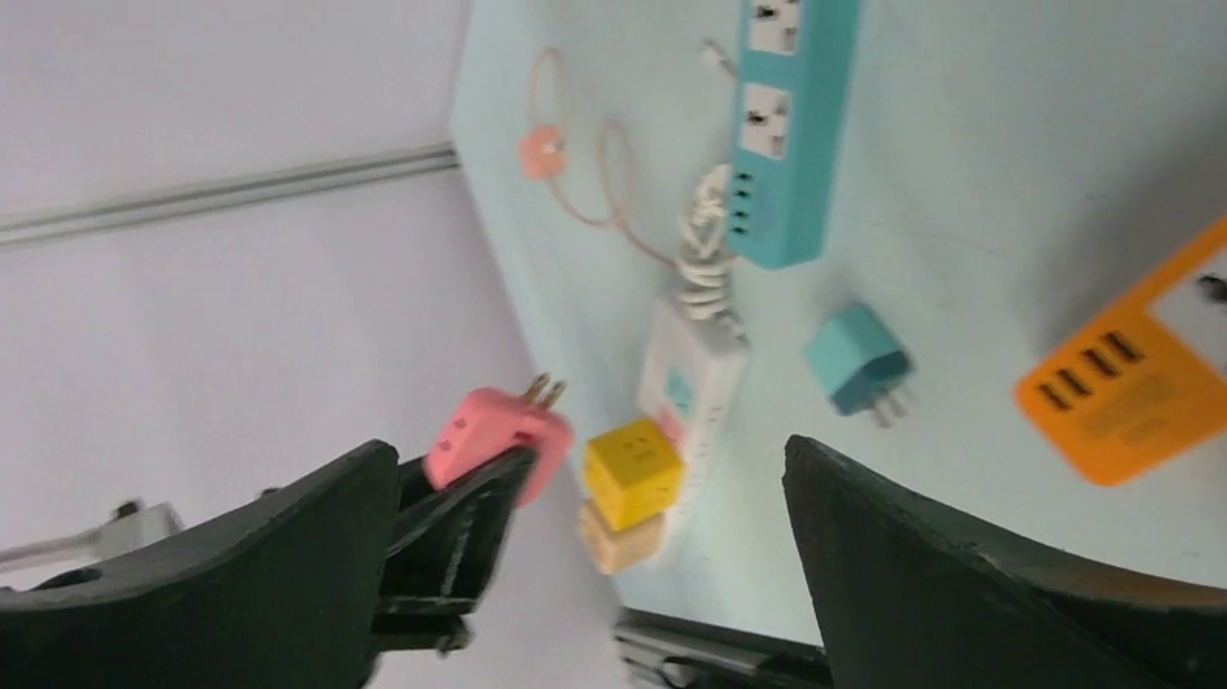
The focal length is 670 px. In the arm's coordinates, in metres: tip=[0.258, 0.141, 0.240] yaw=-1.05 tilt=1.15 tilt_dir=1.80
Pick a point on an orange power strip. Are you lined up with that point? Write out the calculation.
Orange power strip: at (1130, 394)
Going straight down, the gripper lands at: (1122, 284)
Error right in the image ≈ 0.017 m
Error up in the image ≈ -0.033 m
Image right, in the arm's axes = (cos(yaw), sin(yaw)) = (cos(-1.05), sin(-1.05)) = (0.498, -0.867)
Image up, in the arm's axes = (-sin(yaw), cos(yaw)) = (0.867, 0.498)
Move = error right · image right + error up · image up = 0.017 · (0.498, -0.867) + (-0.033) · (0.867, 0.498) = (-0.020, -0.031) m
Target = tip + move = (0.258, 0.141) + (-0.020, -0.031) = (0.238, 0.110) m
Length of the move = √((-0.020)² + (-0.031)²) = 0.037 m
Lined up (within 0.02 m)? 0.037 ≥ 0.02, so no
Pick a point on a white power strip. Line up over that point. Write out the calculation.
White power strip: at (694, 363)
Going straight down, the gripper lands at: (1122, 284)
Error right in the image ≈ -0.220 m
Error up in the image ≈ -0.166 m
Image right, in the arm's axes = (cos(yaw), sin(yaw)) = (cos(-1.05), sin(-1.05)) = (0.498, -0.867)
Image up, in the arm's axes = (-sin(yaw), cos(yaw)) = (0.867, 0.498)
Move = error right · image right + error up · image up = -0.220 · (0.498, -0.867) + (-0.166) · (0.867, 0.498) = (-0.253, 0.108) m
Target = tip + move = (0.258, 0.141) + (-0.253, 0.108) = (0.005, 0.249) m
Length of the move = √((-0.253)² + 0.108²) = 0.275 m
Lined up to begin with (within 0.02 m)? 0.275 ≥ 0.02, so no
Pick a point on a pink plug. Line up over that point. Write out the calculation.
Pink plug: at (498, 424)
Going straight down, the gripper lands at: (1122, 284)
Error right in the image ≈ -0.133 m
Error up in the image ≈ -0.098 m
Image right, in the arm's axes = (cos(yaw), sin(yaw)) = (cos(-1.05), sin(-1.05)) = (0.498, -0.867)
Image up, in the arm's axes = (-sin(yaw), cos(yaw)) = (0.867, 0.498)
Move = error right · image right + error up · image up = -0.133 · (0.498, -0.867) + (-0.098) · (0.867, 0.498) = (-0.151, 0.067) m
Target = tip + move = (0.258, 0.141) + (-0.151, 0.067) = (0.107, 0.208) m
Length of the move = √((-0.151)² + 0.067²) = 0.165 m
Lined up to begin with (within 0.02 m)? 0.165 ≥ 0.02, so no
